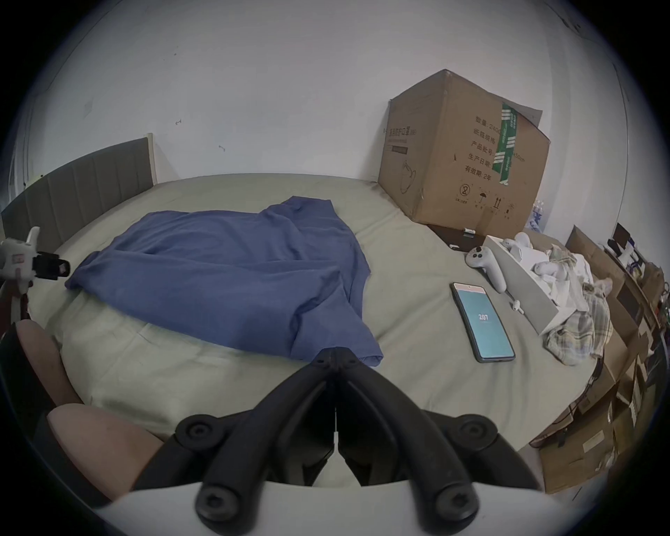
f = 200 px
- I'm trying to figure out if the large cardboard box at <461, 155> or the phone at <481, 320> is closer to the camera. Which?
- It looks like the phone is nearer.
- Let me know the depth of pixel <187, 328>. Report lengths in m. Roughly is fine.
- Somewhere near 0.18 m.
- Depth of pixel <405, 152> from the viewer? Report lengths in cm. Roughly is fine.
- Pixel <405, 152> sits about 65 cm away.
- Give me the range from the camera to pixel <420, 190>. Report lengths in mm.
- Close to 541 mm.
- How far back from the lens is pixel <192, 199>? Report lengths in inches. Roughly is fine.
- Approximately 23 in.
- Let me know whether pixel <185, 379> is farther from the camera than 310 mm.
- nope
